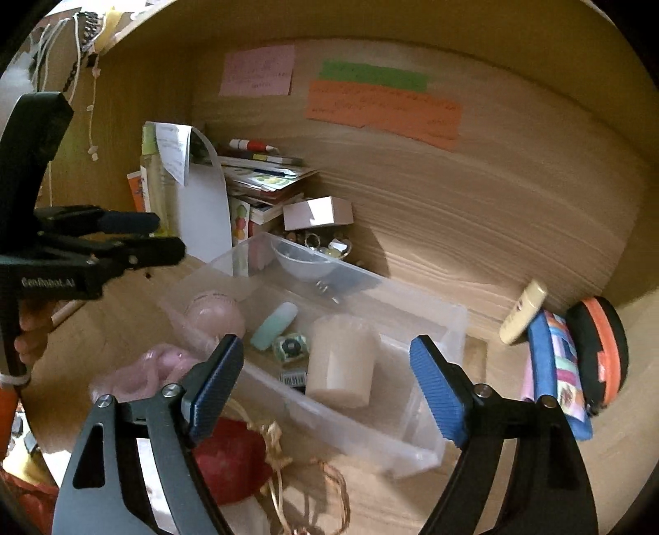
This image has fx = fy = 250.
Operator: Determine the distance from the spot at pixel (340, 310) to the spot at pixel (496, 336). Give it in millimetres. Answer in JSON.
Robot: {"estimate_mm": 238}
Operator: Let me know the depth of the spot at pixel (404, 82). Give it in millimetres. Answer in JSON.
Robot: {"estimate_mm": 236}
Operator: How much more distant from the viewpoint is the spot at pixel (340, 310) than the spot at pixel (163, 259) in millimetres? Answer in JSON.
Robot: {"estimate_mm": 182}
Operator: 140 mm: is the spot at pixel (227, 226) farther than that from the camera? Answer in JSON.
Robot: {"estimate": true}
